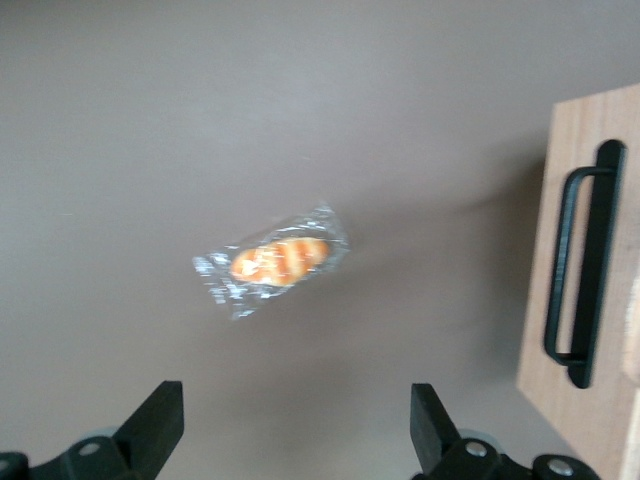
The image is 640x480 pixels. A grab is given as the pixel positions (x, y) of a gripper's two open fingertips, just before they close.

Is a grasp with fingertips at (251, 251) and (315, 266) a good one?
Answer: No

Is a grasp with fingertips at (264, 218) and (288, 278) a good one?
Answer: No

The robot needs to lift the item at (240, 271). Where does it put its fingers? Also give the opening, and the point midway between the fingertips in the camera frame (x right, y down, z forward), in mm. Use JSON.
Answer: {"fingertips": [[273, 228], [293, 288]], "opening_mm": 90, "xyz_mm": [-54, 19, 538]}

